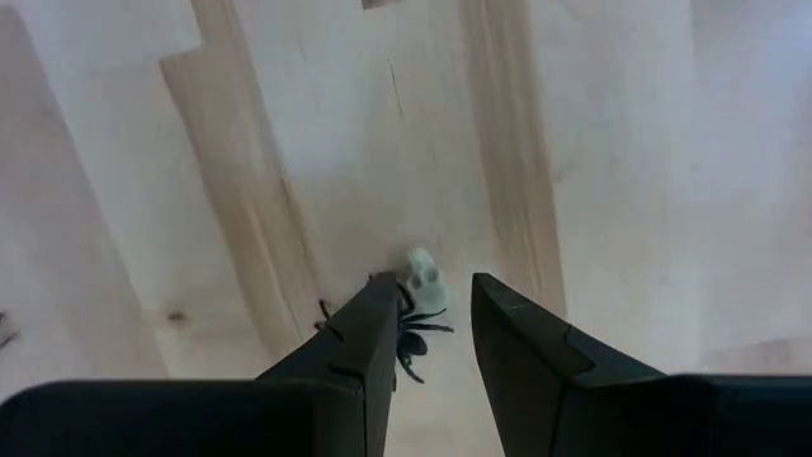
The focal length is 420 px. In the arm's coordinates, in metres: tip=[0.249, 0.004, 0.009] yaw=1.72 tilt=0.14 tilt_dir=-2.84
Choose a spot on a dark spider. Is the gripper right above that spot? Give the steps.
Dark spider: at (412, 347)
Going straight down, the gripper lands at: (439, 272)
Offset right in the image ~ -0.008 m
Offset up in the image ~ -0.025 m
Image right, in the arm's axes = (cos(yaw), sin(yaw)) = (cos(1.72), sin(1.72)) = (-0.149, 0.989)
Image up, in the arm's axes = (-sin(yaw), cos(yaw)) = (-0.989, -0.149)
Move = offset right * image right + offset up * image up = -0.008 * (-0.149, 0.989) + (-0.025) * (-0.989, -0.149) = (0.026, -0.004) m
Target = tip + move = (0.249, 0.004) + (0.026, -0.004) = (0.275, 0.000) m
Distance to move = sqrt(0.026**2 + (-0.004)**2) = 0.026 m
Lined up (within 0.02 m)? 0.026 >= 0.02, so no
